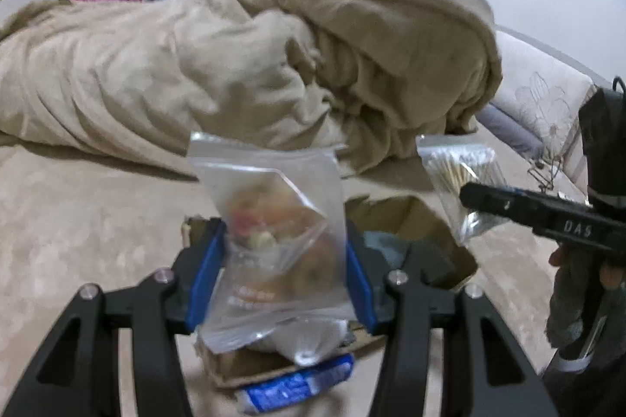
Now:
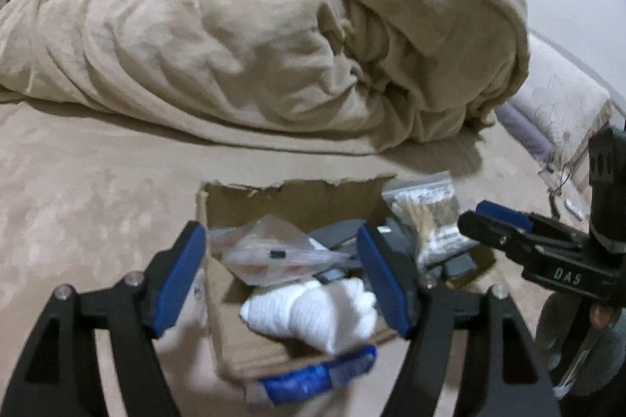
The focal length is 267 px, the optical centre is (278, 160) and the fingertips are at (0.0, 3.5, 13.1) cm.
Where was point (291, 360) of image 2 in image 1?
[271, 370]
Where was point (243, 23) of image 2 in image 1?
[216, 64]
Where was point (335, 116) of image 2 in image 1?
[312, 144]
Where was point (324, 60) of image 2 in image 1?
[295, 93]
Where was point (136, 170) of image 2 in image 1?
[128, 208]
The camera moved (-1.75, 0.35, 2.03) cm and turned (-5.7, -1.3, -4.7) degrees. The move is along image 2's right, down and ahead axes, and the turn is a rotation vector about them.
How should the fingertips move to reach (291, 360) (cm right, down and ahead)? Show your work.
Same point in image 1: (271, 370)
Lens distortion: too large to triangulate
Depth ≈ 14.8 cm
Right of the camera ≈ 0.9 cm
Down from the camera ≈ 14.1 cm
Offset = (right, down, depth) - fingertips = (0.9, 14.1, 14.8) - (0.0, 3.5, 13.1) = (0.9, 10.6, 1.7) cm
Between the fingers? no
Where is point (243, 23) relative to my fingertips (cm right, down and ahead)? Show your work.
Same point in image 1: (216, 64)
Lens distortion: significant, but it mostly cancels in the depth
With the camera's turn undone = (216, 64) rotated by (5.7, 1.3, 4.7) degrees = (229, 29)
Shift in x = 229 - 243 = -14 px
Pixels from centre = 229 - 278 = -49 px
Depth = (focal length × move right - pixels from centre × move ahead) / shift = (267 × (-1.75) - (-49) × 2.03) / (-14) = (-467.25 - (-99.47)) / (-14) = -367.78 / (-14) = 26.3 cm
Right of the camera ≈ -3.8 cm
Down from the camera ≈ -15.1 cm
Offset = (right, down, depth) - fingertips = (-3.8, -15.1, 26.3) - (0.0, 3.5, 13.1) = (-3.8, -18.6, 13.2) cm
Between the fingers? no
